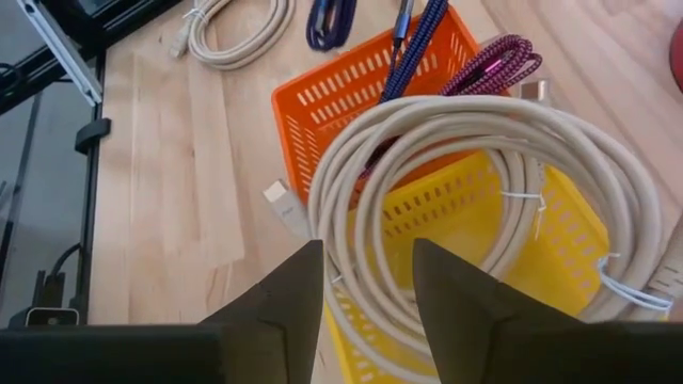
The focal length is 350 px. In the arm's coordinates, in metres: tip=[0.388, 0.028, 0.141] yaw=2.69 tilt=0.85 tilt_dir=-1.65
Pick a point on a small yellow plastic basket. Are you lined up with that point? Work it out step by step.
Small yellow plastic basket: at (442, 209)
Spot straight below the gripper: (437, 303)
Gap right in the picture ≈ 0.012 m
Gap up in the picture ≈ 0.059 m
Picture right, in the arm's axes = (cos(yaw), sin(yaw)) = (cos(2.69), sin(2.69)) = (-0.900, 0.436)
Picture up, in the arm's axes = (-sin(yaw), cos(yaw)) = (-0.436, -0.900)
Move = gap right × picture right + gap up × picture up = 0.012 × (-0.900, 0.436) + 0.059 × (-0.436, -0.900) = (-0.037, -0.048) m
Goal = tip + move = (0.388, 0.028) + (-0.037, -0.048) = (0.351, -0.020) m
Distance to move = √((-0.037)² + (-0.048)²) = 0.061 m
Lined up (within 0.02 m)? 0.061 ≥ 0.02, so no
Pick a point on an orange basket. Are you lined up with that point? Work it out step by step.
Orange basket: at (323, 99)
Spot straight below the gripper: (437, 303)
Gap right in the picture ≈ -0.072 m
Gap up in the picture ≈ 0.164 m
Picture right, in the arm's axes = (cos(yaw), sin(yaw)) = (cos(2.69), sin(2.69)) = (-0.900, 0.436)
Picture up, in the arm's axes = (-sin(yaw), cos(yaw)) = (-0.436, -0.900)
Move = gap right × picture right + gap up × picture up = -0.072 × (-0.900, 0.436) + 0.164 × (-0.436, -0.900) = (-0.007, -0.179) m
Goal = tip + move = (0.388, 0.028) + (-0.007, -0.179) = (0.381, -0.151) m
Distance to move = √((-0.007)² + (-0.179)²) = 0.179 m
Lined up (within 0.02 m)? 0.179 ≥ 0.02, so no
